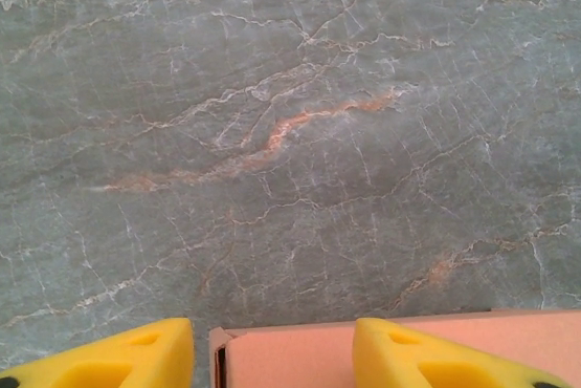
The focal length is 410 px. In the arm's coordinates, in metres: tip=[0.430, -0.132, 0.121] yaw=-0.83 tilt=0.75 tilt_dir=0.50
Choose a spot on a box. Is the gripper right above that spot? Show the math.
Box: at (283, 379)
Where the gripper would land: (264, 334)
Offset right in the picture: about 0.004 m
Offset up in the picture: about -0.010 m
Picture right, in the arm's axes = (cos(yaw), sin(yaw)) = (cos(-0.83), sin(-0.83)) = (0.675, -0.738)
Picture up, in the arm's axes = (-sin(yaw), cos(yaw)) = (0.738, 0.675)
Move = offset right * picture right + offset up * picture up = 0.004 * (0.675, -0.738) + (-0.010) * (0.738, 0.675) = (-0.005, -0.010) m
Target = tip + move = (0.430, -0.132) + (-0.005, -0.010) = (0.425, -0.142) m
Length of the move = sqrt((-0.005)^2 + (-0.010)^2) = 0.011 m
Lined up (within 0.02 m)? 0.011 < 0.02, so yes
